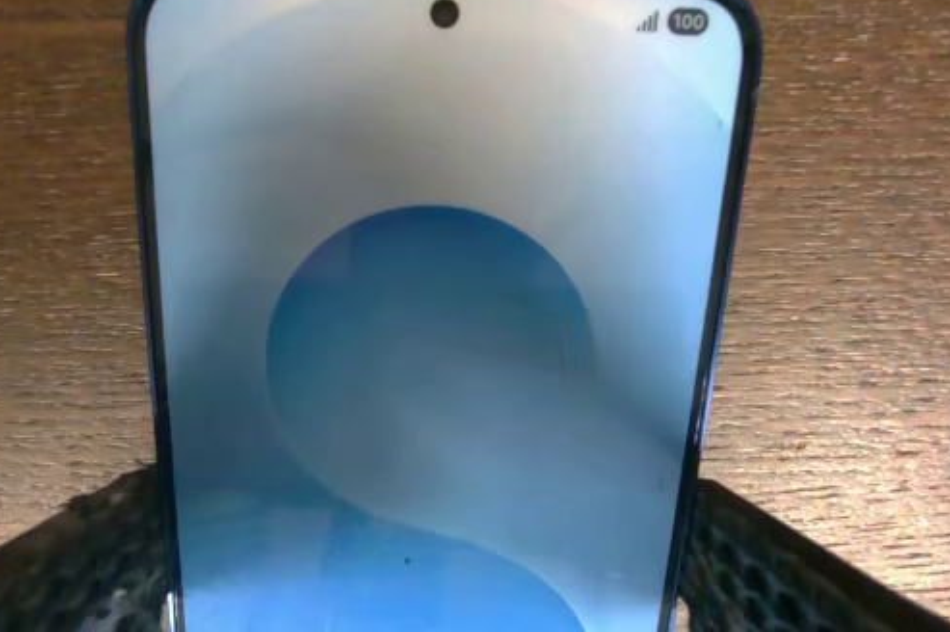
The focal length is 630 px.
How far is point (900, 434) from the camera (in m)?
0.10
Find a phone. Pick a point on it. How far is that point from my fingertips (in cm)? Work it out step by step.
Where the fingertips would meet: pixel (430, 507), depth: about 9.5 cm
Phone: pixel (442, 139), depth: about 7.2 cm
Forward = object depth - fingertip depth = 7.2 - 9.5 = -2.3 cm
Right of the fingertips: about 0.2 cm
Down from the fingertips: about -5.1 cm
Total distance = sqrt(forward^2 + right^2 + down^2) = sqrt((-2.3)^2 + 0.2^2 + (-5.1)^2) = 5.6 cm
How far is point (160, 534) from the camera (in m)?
0.09
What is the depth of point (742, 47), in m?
0.07
